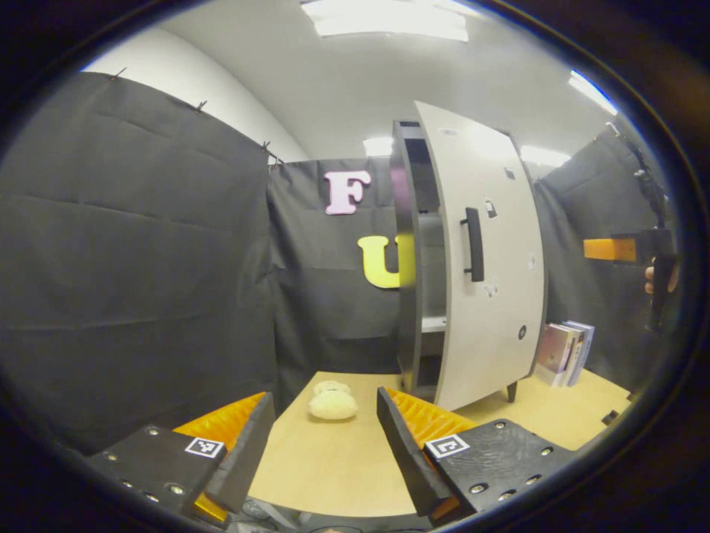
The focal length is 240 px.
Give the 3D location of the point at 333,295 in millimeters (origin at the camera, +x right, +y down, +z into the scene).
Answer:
(-96, 150, 1083)

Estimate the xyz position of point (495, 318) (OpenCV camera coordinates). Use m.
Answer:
(0.326, 0.131, 0.462)

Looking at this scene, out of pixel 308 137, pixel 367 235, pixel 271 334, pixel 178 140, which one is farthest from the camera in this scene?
pixel 308 137

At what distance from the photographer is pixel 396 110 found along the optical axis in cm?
214.4

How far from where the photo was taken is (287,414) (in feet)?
1.78

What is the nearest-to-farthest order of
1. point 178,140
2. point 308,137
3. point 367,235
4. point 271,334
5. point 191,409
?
point 191,409, point 178,140, point 271,334, point 367,235, point 308,137

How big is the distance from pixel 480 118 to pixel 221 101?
2691mm

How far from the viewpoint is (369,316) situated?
3.480 ft

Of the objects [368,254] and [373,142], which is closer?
[368,254]

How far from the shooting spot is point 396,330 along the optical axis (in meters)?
1.04

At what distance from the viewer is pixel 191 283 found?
0.69 m

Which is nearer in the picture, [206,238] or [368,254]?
[206,238]

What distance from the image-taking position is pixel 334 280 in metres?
1.10

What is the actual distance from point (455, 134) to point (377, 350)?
3.285ft

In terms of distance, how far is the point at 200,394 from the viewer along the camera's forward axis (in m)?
0.59

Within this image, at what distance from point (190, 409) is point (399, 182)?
3.561 ft

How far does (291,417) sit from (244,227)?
0.94m

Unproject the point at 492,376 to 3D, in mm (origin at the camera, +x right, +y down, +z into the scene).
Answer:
(358, 303, 457)

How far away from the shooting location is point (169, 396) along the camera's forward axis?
469mm

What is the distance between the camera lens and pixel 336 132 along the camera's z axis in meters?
2.66

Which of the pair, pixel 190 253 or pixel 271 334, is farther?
pixel 271 334

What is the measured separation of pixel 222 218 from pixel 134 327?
639mm

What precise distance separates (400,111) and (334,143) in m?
1.14
